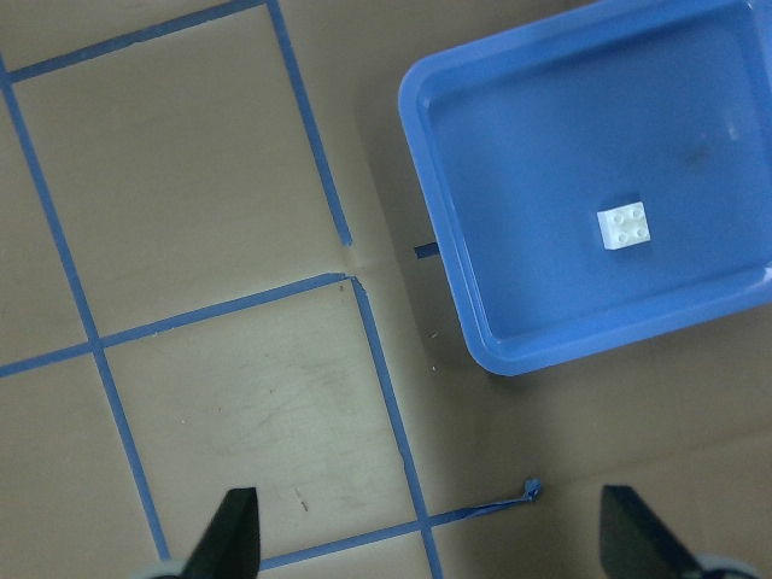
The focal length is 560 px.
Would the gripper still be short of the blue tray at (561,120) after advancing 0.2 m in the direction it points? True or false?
True.

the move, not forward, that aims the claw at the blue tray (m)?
Right: 0.136 m; up: 0.170 m.

